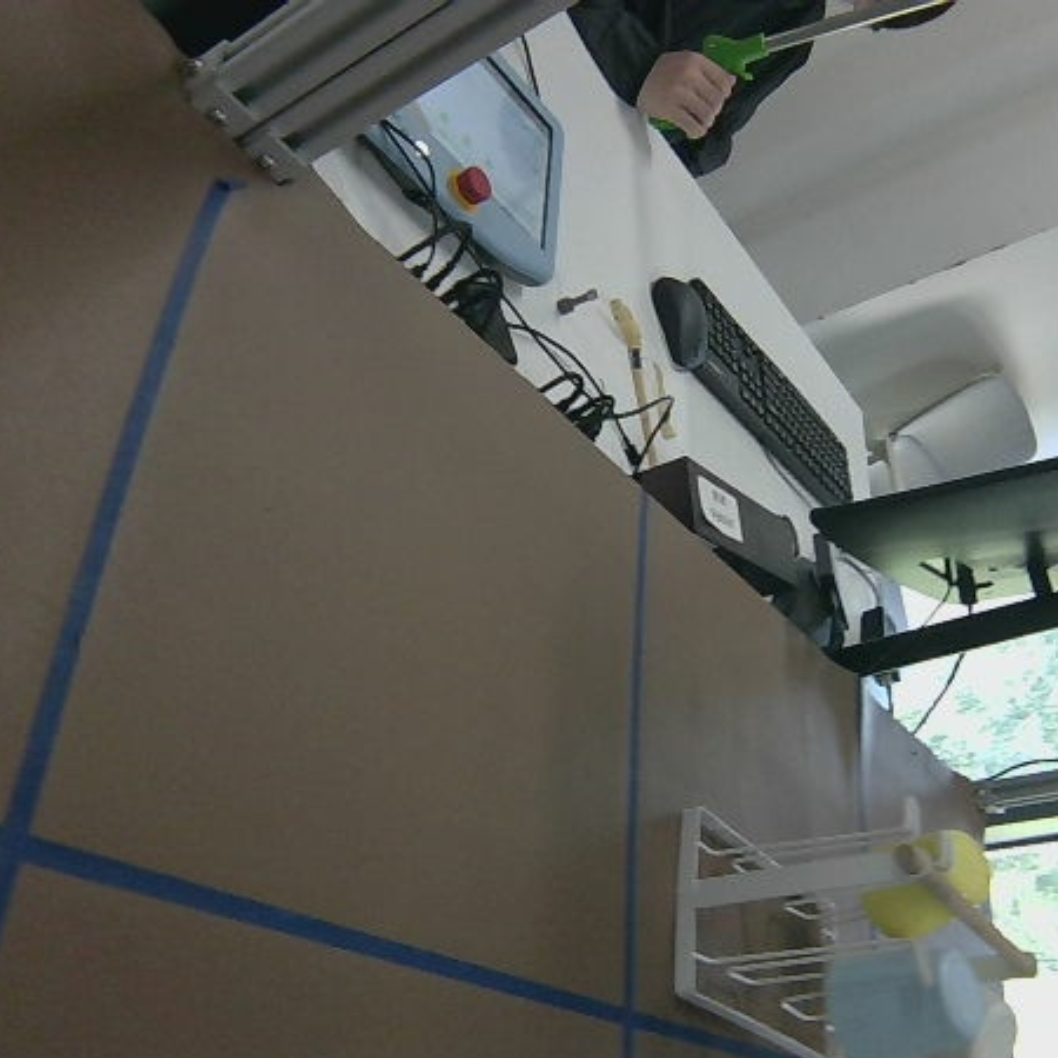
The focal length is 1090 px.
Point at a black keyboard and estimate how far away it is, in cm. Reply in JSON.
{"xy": [744, 377], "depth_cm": 136.9}
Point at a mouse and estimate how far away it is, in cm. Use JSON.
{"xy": [680, 306], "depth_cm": 124.0}
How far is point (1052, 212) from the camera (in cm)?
222.8
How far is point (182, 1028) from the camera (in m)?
0.427
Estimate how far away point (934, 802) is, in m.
1.282
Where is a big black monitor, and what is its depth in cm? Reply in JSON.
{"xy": [1040, 530], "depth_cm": 113.7}
